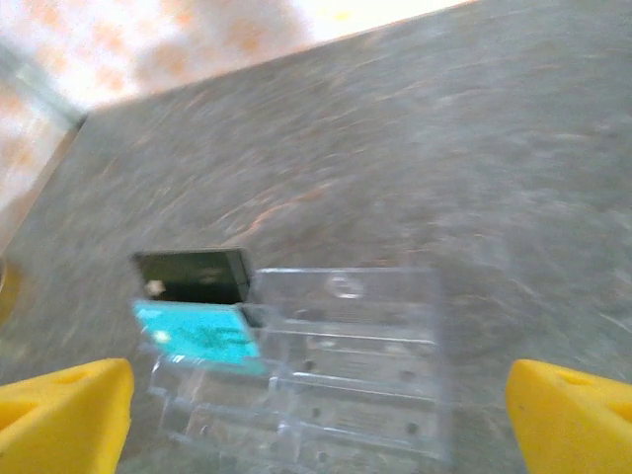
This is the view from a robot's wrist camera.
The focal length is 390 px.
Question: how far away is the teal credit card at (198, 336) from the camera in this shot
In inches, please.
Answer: roughly 9.8 inches

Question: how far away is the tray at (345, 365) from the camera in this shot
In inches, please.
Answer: roughly 10.8 inches

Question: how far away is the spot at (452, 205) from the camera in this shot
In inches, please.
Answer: roughly 12.2 inches

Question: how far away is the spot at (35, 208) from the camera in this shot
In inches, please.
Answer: roughly 23.6 inches

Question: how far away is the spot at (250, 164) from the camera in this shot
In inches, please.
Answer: roughly 17.3 inches

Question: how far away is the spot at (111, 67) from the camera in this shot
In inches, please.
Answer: roughly 24.9 inches

